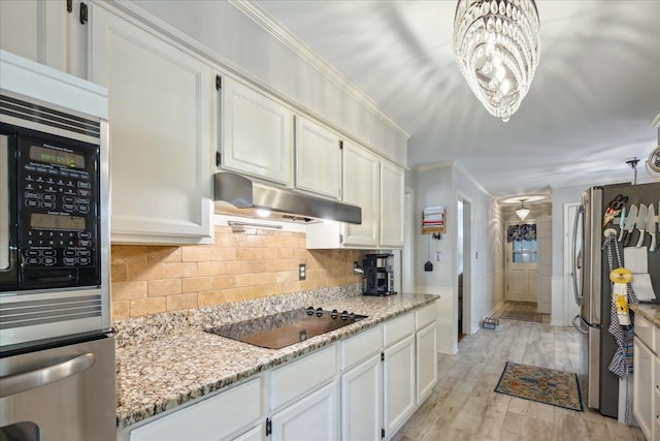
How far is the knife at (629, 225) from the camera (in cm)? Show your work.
Opposite edges: (633, 204), (621, 241)
Actual size across the view ≈ 29.6 cm
Apparent size = √((633 − 621)² + (241 − 204)²) = 39 px
Focal length ≈ 340 px
Distance = focal length × actual size ÷ apparent size = 340 × 29.6 ÷ 39 = 258.1 cm
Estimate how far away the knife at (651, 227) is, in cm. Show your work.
Opposite edges: (652, 204), (650, 250)
Actual size across the view ≈ 34.3 cm
Apparent size = √((652 − 650)² + (250 − 204)²) = 46 px
Distance = focal length × actual size ÷ apparent size = 340 × 34.3 ÷ 46 = 253.5 cm
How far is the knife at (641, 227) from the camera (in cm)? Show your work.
Opposite edges: (643, 203), (637, 247)
Actual size across the view ≈ 32.6 cm
Apparent size = √((643 − 637)² + (247 − 203)²) = 44 px
Distance = focal length × actual size ÷ apparent size = 340 × 32.6 ÷ 44 = 251.9 cm
